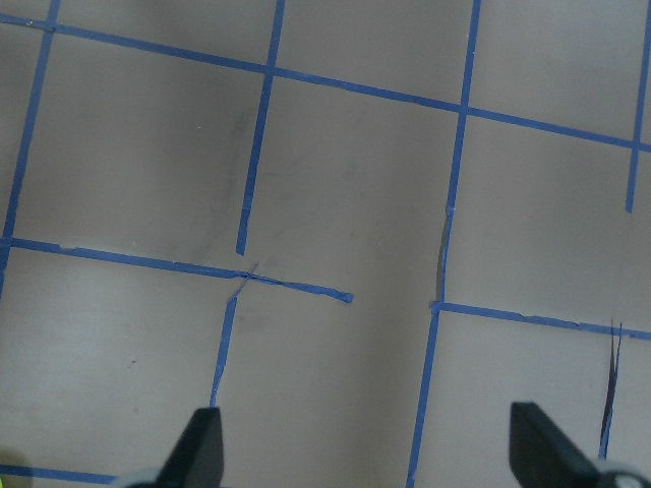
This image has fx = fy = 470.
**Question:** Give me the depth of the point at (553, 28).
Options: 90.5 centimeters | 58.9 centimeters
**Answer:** 58.9 centimeters

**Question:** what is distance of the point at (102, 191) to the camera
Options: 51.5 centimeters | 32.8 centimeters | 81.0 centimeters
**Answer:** 51.5 centimeters

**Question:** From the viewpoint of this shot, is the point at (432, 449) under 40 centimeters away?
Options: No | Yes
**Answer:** No

